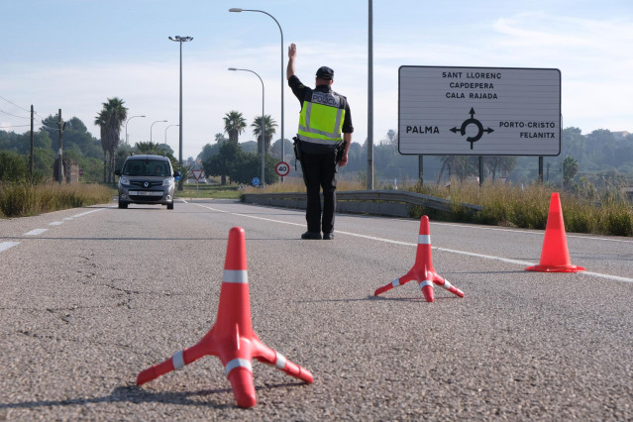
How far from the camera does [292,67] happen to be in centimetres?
1002

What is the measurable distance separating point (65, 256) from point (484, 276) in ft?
13.5

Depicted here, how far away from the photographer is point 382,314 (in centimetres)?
480

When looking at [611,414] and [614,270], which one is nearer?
[611,414]

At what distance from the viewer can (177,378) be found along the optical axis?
3.22 meters

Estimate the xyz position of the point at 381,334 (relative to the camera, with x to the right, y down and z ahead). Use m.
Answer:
(0.34, 0.65, 4.18)

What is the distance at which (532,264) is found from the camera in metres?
7.57

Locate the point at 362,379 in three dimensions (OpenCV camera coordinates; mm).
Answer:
(185, 686, 3244)

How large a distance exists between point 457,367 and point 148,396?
4.40 feet

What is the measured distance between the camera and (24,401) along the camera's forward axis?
9.43 ft

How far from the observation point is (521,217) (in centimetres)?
1630

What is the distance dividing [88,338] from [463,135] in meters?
25.7

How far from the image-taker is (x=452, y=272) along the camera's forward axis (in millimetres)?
6902

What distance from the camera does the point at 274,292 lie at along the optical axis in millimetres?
5613

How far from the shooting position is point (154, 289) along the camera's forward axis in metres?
5.70

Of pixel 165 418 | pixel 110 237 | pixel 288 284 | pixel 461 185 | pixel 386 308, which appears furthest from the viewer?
pixel 461 185

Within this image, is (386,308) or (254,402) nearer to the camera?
(254,402)

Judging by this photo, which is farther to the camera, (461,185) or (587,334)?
(461,185)

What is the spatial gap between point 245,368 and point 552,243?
4.90m

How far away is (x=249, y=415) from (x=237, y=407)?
10 centimetres

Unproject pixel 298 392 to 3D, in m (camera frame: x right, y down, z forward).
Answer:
(-0.07, 0.69, 3.05)

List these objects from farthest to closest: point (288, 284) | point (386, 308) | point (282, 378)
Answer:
1. point (288, 284)
2. point (386, 308)
3. point (282, 378)

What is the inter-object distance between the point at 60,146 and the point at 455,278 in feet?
185
